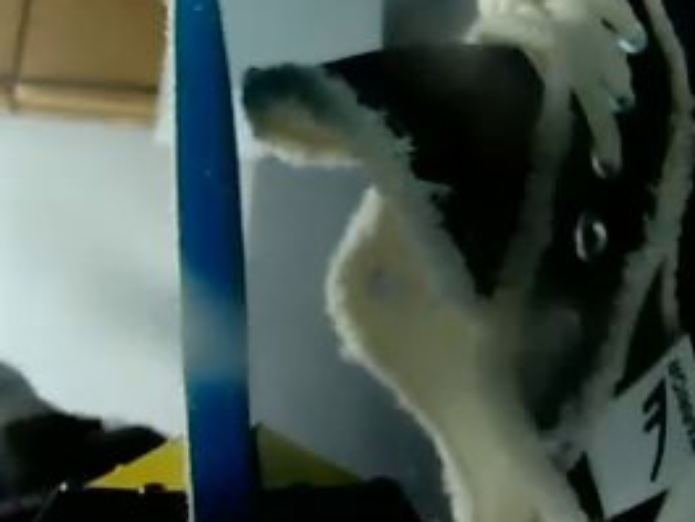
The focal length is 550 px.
<question>Of the point at x=17, y=494 and the point at x=295, y=200, which lies nearer to the camera?</question>
<answer>The point at x=17, y=494.</answer>
<question>distance camera the point at x=651, y=350</question>
<answer>0.110 metres.</answer>
<question>Estimate depth: the point at x=392, y=423.</question>
<answer>0.332 metres.</answer>
<question>i need the depth for the point at x=79, y=169</question>
<answer>1.388 metres.</answer>
<question>Measure how far the point at x=347, y=19 and the point at x=295, y=200 are from each other.</question>
<answer>0.229 metres.</answer>
<question>Guess how far the point at x=347, y=19 is from the lens.</question>
<answer>0.376 metres.</answer>
<question>Can you estimate how far the point at x=79, y=169 is from the point at x=392, y=423?</question>
<answer>1.346 metres.</answer>
